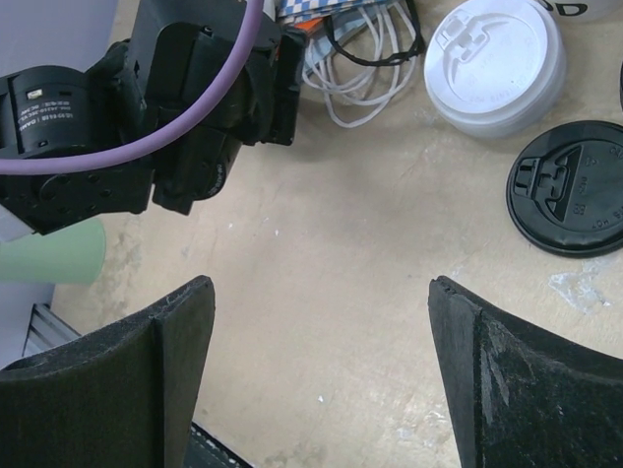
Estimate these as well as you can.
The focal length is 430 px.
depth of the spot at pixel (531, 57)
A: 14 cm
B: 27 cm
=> B
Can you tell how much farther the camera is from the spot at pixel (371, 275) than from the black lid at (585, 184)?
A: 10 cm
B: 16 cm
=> A
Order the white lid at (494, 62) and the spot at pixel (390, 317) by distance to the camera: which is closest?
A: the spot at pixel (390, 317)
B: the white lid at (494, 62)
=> B
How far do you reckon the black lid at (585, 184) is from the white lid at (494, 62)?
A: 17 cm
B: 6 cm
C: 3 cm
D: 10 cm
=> D
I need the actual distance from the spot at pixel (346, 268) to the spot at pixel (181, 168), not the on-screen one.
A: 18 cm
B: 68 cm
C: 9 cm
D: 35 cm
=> A
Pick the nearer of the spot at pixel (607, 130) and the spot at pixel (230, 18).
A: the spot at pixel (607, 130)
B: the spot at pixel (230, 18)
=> B
